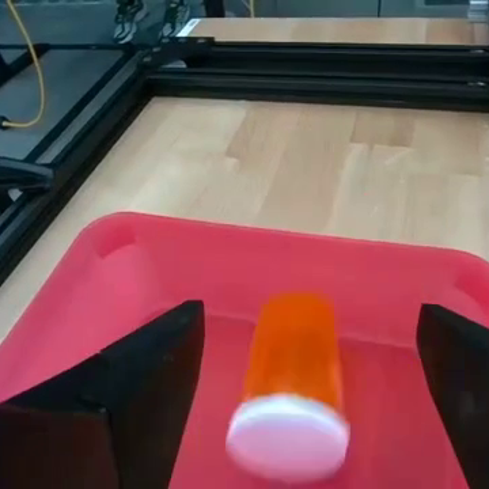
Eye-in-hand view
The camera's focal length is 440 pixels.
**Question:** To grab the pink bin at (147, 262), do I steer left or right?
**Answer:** From what I can see, left.

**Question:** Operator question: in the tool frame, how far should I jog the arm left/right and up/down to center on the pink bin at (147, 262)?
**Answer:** It's 7.4cm left and 2.8cm down.

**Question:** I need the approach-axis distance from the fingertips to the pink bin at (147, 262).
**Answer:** Looks like 11.1cm.

